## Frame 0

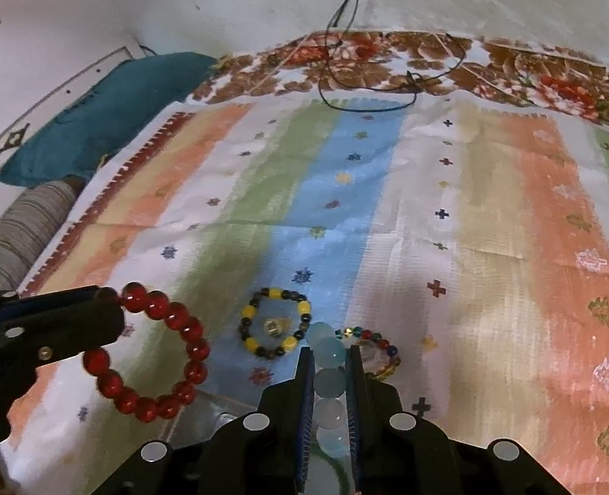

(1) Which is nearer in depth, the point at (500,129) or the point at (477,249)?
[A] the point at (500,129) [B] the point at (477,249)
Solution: B
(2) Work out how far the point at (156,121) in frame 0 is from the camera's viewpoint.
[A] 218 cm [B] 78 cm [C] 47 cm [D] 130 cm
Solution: B
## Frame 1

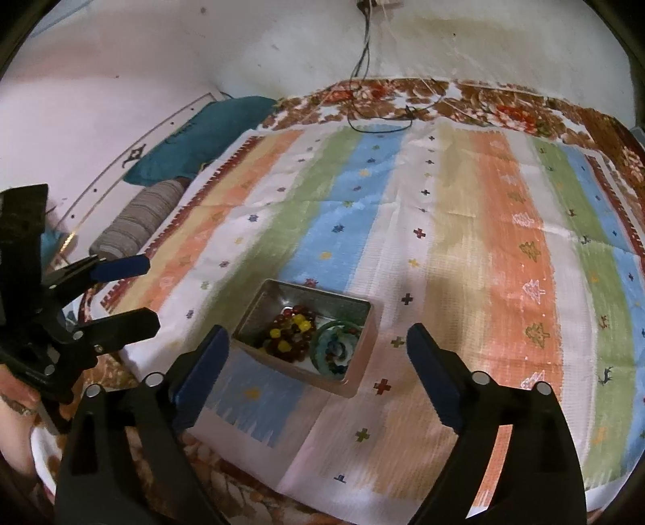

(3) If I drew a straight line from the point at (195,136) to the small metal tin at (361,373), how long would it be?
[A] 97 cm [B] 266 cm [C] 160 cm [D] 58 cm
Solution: A
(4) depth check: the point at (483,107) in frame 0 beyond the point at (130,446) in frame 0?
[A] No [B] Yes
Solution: B
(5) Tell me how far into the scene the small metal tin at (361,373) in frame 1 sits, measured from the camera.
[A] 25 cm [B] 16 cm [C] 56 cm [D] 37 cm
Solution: A
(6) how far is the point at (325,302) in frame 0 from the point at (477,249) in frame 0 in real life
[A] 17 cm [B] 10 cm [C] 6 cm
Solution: A
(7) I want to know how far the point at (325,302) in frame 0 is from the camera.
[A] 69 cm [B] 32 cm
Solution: B
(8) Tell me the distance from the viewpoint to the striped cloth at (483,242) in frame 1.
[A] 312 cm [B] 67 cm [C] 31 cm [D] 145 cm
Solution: C
